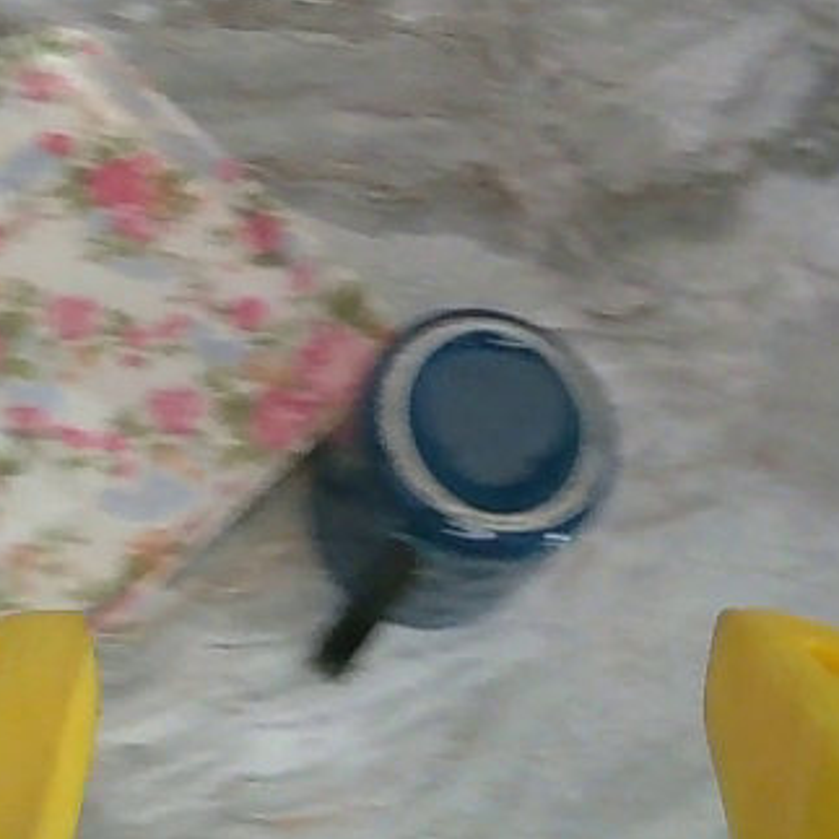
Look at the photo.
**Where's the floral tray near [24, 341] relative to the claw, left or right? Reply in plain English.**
Horizontally, the floral tray near [24, 341] is offset from the gripper to the left.

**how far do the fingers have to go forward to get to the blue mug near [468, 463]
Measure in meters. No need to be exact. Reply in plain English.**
The forward distance from the fingertips along the gripper's axis to the blue mug near [468, 463] is 0.18 meters.

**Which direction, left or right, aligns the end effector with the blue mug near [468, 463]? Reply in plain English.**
Horizontally, the blue mug near [468, 463] is offset from the gripper to the right.

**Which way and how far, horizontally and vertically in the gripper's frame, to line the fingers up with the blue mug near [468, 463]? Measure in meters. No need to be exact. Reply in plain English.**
The in-plane displacement from the gripper axis to the blue mug near [468, 463] amounts to 0.02 meters right and 0.11 meters down.

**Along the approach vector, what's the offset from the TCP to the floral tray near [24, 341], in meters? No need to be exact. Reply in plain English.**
Projected onto the approach axis, the distance from the fingertips to the floral tray near [24, 341] comes to 0.26 meters.

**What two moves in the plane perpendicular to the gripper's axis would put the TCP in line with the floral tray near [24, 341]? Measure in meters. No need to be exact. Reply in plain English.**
To line the gripper up with the floral tray near [24, 341] in its own frame, it should move 0.14 meters left and 0.11 meters down.

